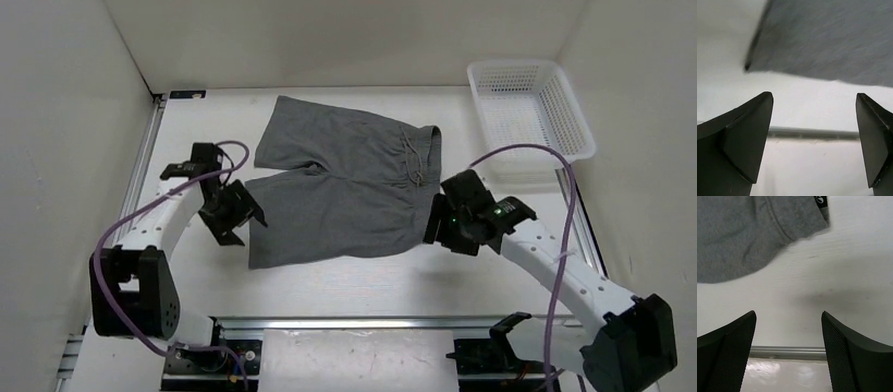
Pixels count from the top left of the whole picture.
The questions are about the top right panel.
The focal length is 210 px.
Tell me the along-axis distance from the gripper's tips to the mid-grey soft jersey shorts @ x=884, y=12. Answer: 0.110 metres
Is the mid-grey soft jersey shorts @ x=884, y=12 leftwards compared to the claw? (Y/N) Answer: N
